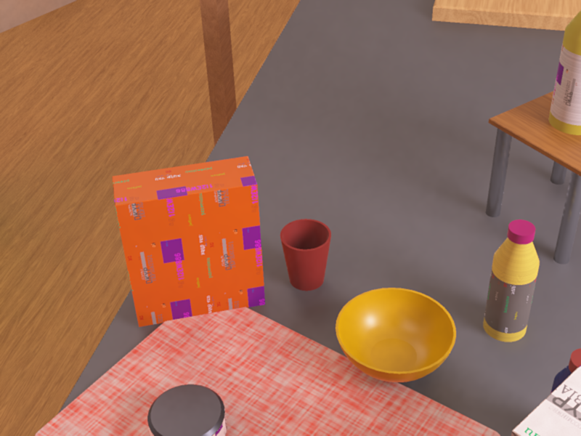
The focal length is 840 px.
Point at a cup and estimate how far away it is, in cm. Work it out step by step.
Position in the image: (306, 261)
Edges: (305, 219), (305, 290)
Size in the image = 290 − 219 = 71 px
Physical size ≈ 9.5 cm
Distance = focal length × physical size ÷ size in the image = 840 × 9.5 ÷ 71 = 112.4 cm
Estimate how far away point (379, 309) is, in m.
1.047
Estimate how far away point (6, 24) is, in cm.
340.1
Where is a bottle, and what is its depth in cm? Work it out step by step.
Position in the image: (512, 283)
Edges: (490, 276), (534, 284)
Size in the image = √((534 − 490)² + (284 − 276)²) = 45 px
Physical size ≈ 5.1 cm
Distance = focal length × physical size ÷ size in the image = 840 × 5.1 ÷ 45 = 95.2 cm
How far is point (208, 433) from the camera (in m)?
0.895
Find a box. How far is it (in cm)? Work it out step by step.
Position in the image: (191, 239)
Edges: (124, 251), (259, 229)
Size in the image = √((259 − 124)² + (251 − 229)²) = 137 px
Physical size ≈ 16.4 cm
Distance = focal length × physical size ÷ size in the image = 840 × 16.4 ÷ 137 = 100.6 cm
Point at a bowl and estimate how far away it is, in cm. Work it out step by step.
Position in the image: (395, 333)
Edges: (336, 334), (455, 334)
Size in the image = 455 − 336 = 119 px
Physical size ≈ 14.0 cm
Distance = focal length × physical size ÷ size in the image = 840 × 14.0 ÷ 119 = 98.8 cm
